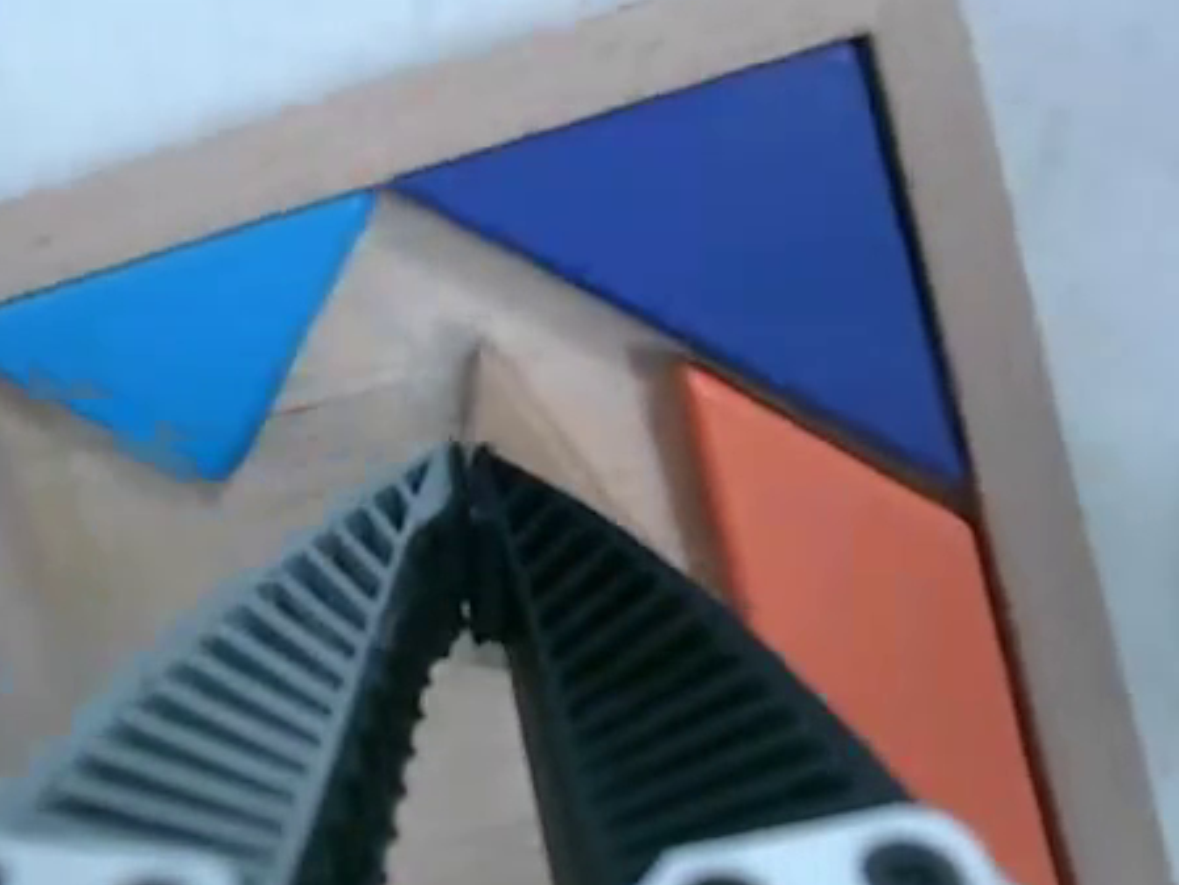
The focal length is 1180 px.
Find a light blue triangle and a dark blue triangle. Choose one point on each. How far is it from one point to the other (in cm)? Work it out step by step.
Light blue triangle: at (169, 350), depth: about 12.0 cm
Dark blue triangle: at (723, 208), depth: about 11.8 cm
Offset across the image: about 5.8 cm
Depth offset = 12.0 - 11.8 = 0.2 cm
Distance = sqrt(offset across the image^2 + depth offset^2) = sqrt(5.8^2 + 0.2^2) = 5.8 cm
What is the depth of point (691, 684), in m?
0.093
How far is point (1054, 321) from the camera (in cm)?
12.7
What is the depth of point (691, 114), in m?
0.118
